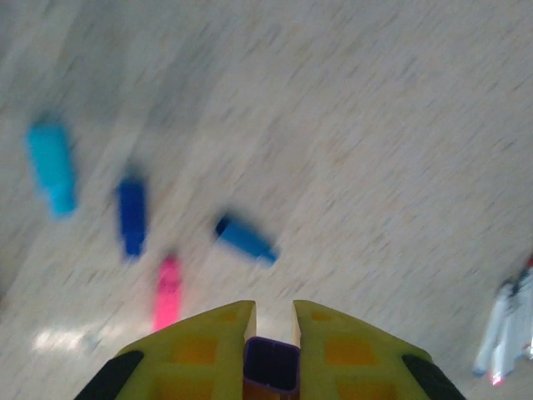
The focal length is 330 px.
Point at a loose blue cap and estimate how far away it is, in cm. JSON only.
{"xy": [246, 239], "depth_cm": 15.9}
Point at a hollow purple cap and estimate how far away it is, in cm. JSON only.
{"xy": [271, 367], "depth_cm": 7.4}
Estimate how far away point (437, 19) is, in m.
0.181
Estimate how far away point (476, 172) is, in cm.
22.2
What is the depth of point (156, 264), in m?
0.156
